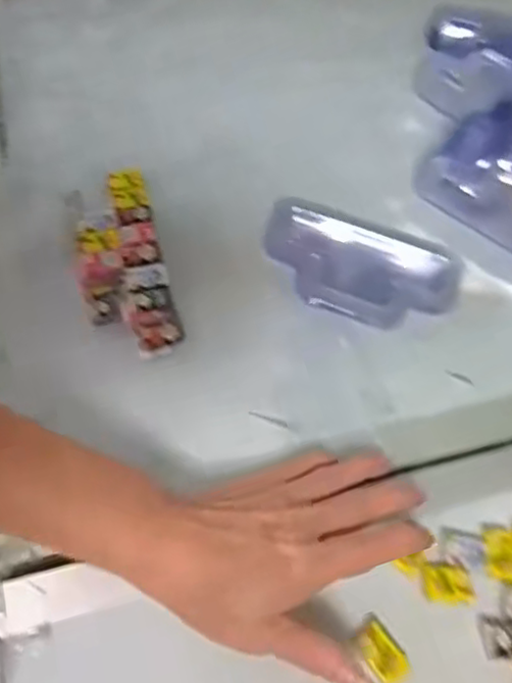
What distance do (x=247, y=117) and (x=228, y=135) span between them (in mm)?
26

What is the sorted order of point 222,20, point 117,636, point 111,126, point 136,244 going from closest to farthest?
1. point 117,636
2. point 136,244
3. point 111,126
4. point 222,20

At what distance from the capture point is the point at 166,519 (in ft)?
1.18

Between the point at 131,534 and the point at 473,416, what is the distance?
0.813 feet

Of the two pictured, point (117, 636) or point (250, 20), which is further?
point (250, 20)

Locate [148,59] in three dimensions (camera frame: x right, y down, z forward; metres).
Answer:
(-0.099, -0.261, 0.582)

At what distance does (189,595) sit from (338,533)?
0.09m

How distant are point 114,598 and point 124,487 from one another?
83 mm

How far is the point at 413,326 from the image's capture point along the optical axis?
49.0cm

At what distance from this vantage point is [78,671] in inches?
15.10

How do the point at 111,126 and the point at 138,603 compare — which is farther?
the point at 111,126

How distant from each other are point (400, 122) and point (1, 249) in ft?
1.21

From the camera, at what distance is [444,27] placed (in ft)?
2.13

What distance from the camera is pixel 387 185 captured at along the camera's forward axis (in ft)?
1.81

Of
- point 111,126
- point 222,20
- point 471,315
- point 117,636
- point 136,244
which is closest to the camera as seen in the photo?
point 117,636

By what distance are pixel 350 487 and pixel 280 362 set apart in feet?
0.32

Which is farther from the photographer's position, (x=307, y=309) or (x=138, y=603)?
(x=307, y=309)

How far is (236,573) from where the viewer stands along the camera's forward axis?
356mm

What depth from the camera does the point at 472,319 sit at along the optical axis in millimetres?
502

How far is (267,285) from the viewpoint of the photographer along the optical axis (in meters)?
0.49

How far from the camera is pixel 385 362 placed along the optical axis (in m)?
0.48

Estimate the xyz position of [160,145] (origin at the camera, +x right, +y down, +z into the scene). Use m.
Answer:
(-0.081, -0.167, 0.546)

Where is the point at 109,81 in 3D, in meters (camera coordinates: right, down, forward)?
(-0.133, -0.237, 0.574)
